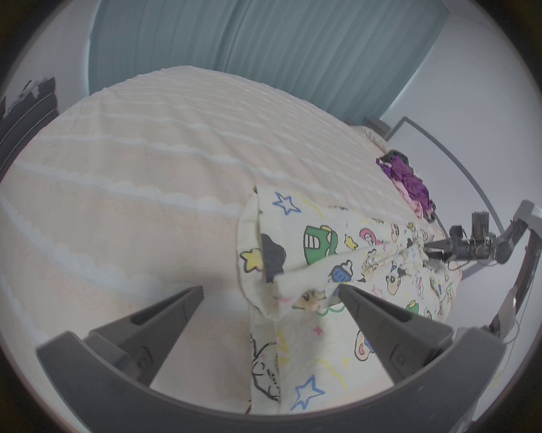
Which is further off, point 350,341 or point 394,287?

Point 394,287.

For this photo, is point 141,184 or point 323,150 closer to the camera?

Point 141,184.

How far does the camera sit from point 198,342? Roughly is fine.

Roughly 7cm.

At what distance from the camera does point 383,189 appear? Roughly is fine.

Roughly 38cm.

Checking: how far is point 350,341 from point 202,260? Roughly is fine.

Roughly 15cm.

